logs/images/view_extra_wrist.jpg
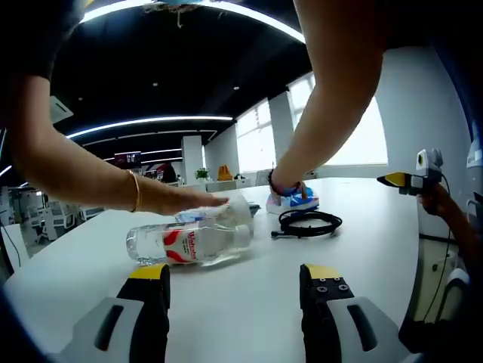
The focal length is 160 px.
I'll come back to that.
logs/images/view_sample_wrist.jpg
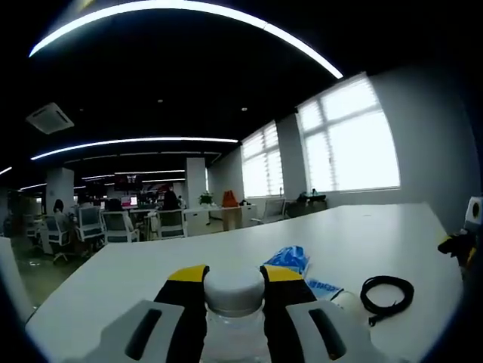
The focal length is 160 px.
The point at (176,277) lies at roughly 0.3 feet from the camera.
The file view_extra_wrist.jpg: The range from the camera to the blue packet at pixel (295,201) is 1.3 feet.
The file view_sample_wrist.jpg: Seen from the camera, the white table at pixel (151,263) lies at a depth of 1.6 feet.
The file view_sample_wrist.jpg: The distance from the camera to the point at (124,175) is 10.2 feet.
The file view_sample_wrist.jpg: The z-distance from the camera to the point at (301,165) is 10.5 feet.
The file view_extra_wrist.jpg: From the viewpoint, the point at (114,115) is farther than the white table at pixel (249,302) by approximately 9.3 feet.
